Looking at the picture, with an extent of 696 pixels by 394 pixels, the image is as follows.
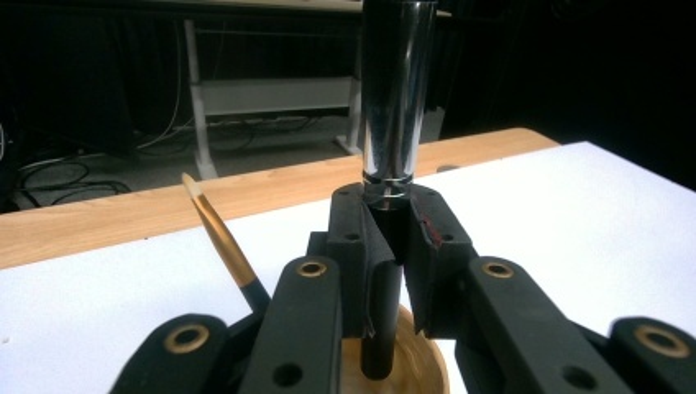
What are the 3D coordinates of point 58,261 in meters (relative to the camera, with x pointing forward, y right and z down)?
(0.241, -0.198, 0.044)

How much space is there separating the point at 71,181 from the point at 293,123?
3.736ft

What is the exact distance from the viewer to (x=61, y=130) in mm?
1355

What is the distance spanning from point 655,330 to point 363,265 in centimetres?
4.9

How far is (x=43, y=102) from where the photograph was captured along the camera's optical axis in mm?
1305

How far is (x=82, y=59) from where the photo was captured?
3.922 ft

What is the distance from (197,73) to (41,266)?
1.292m

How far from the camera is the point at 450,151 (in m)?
0.492

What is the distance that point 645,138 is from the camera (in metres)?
1.016

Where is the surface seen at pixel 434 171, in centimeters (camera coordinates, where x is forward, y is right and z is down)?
(43.8, 10.7, -3.1)

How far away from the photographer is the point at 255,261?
0.861 ft

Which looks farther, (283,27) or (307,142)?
(307,142)

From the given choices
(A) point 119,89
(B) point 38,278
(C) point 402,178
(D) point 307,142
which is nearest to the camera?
(C) point 402,178

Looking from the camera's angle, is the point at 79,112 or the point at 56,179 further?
the point at 56,179

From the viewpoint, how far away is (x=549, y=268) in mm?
292

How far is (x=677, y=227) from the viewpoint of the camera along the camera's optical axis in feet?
1.215

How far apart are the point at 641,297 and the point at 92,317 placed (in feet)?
1.273
